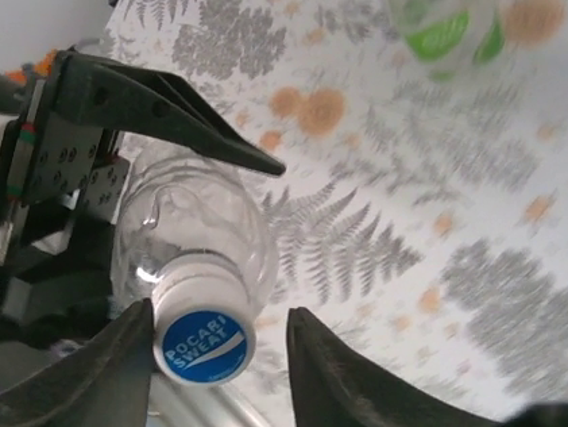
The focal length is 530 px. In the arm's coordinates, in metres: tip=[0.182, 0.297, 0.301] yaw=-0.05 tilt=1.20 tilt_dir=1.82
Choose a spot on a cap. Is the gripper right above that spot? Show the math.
Cap: at (207, 345)
Going straight down, the gripper lands at: (220, 314)
Error right in the image: about -0.005 m
Error up in the image: about -0.008 m
Image right, in the arm's axes = (cos(yaw), sin(yaw)) = (cos(-0.05), sin(-0.05)) = (0.999, -0.050)
Image up, in the arm's axes = (-sin(yaw), cos(yaw)) = (0.050, 0.999)
Move = error right * image right + error up * image up = -0.005 * (0.999, -0.050) + (-0.008) * (0.050, 0.999) = (-0.005, -0.008) m
Goal = tip + move = (0.182, 0.297) + (-0.005, -0.008) = (0.177, 0.289) m
Length of the move = sqrt((-0.005)^2 + (-0.008)^2) = 0.009 m
Lined up (within 0.02 m)? 0.009 < 0.02, so yes
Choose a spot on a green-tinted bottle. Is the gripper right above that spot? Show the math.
Green-tinted bottle: at (440, 6)
Going straight down, the gripper lands at: (220, 314)
Error right in the image: about 0.025 m
Error up in the image: about 0.200 m
Image right, in the arm's axes = (cos(yaw), sin(yaw)) = (cos(-0.05), sin(-0.05)) = (0.999, -0.050)
Image up, in the arm's axes = (-sin(yaw), cos(yaw)) = (0.050, 0.999)
Move = error right * image right + error up * image up = 0.025 * (0.999, -0.050) + 0.200 * (0.050, 0.999) = (0.035, 0.199) m
Goal = tip + move = (0.182, 0.297) + (0.035, 0.199) = (0.217, 0.496) m
Length of the move = sqrt(0.035^2 + 0.199^2) = 0.202 m
Lined up (within 0.02 m)? 0.202 >= 0.02, so no
